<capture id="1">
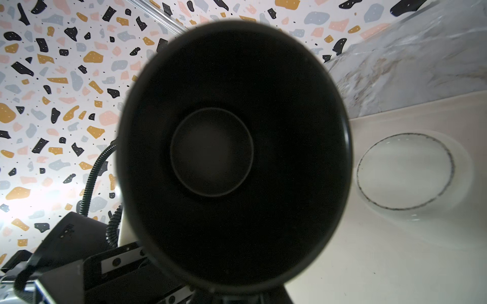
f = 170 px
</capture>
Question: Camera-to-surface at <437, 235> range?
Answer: It's about 0.171 m away.

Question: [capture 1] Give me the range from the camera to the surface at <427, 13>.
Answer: 0.280 m.

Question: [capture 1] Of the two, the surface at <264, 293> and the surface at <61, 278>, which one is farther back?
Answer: The farther one is the surface at <61, 278>.

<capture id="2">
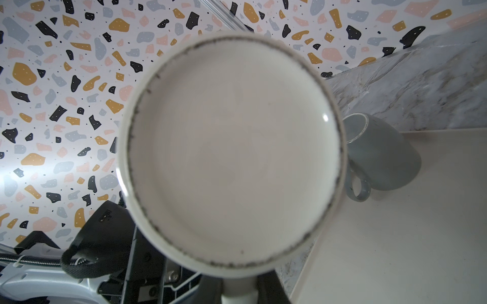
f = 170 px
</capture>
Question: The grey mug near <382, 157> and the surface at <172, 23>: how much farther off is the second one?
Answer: Looks like 0.386 m.

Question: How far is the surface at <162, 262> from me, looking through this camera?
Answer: Around 0.140 m.

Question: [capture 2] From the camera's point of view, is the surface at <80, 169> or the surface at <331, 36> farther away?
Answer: The surface at <80, 169>.

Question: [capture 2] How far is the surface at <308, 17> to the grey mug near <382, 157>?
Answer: I'd say 0.433 m.

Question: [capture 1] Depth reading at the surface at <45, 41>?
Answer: 0.583 m or so.

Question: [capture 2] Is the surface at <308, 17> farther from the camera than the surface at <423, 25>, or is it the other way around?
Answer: The surface at <308, 17> is the more distant one.

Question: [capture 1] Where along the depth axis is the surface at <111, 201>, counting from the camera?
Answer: The depth is 0.662 m.

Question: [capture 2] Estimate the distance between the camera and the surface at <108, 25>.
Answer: Depth: 0.569 m.

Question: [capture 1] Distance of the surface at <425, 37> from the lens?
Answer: 0.268 m from the camera.

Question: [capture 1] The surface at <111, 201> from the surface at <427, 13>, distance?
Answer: Around 0.979 m, point to point.

